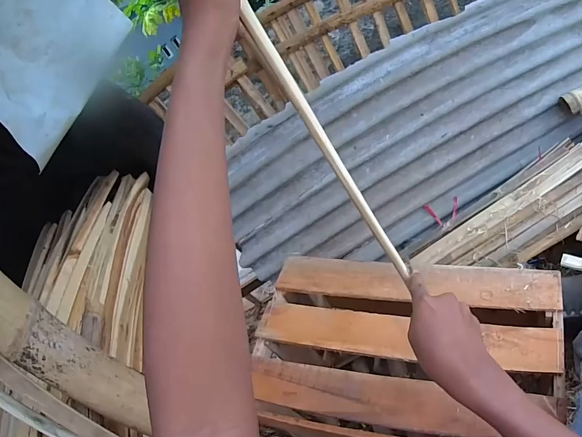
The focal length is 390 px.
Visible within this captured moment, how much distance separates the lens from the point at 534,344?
531 millimetres

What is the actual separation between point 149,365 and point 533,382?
0.913m

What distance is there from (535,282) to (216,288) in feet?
2.012

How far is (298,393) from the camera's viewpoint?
0.647 metres

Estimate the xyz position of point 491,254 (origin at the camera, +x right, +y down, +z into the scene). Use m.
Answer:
(0.495, 0.086, 0.875)

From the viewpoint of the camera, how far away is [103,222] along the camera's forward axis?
3.182ft

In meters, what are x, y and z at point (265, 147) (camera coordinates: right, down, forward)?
(-0.074, -0.190, 1.045)

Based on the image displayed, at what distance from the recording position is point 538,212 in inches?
31.87

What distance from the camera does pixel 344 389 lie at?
2.016ft

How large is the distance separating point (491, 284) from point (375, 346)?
247 mm

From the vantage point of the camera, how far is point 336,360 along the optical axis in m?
1.051

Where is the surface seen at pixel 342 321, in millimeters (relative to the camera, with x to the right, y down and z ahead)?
(95, 197, 725)

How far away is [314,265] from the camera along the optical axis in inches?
32.58

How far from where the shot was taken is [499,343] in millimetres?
562

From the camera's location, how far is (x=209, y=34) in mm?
247

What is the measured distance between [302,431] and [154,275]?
518mm

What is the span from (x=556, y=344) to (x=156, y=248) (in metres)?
0.618
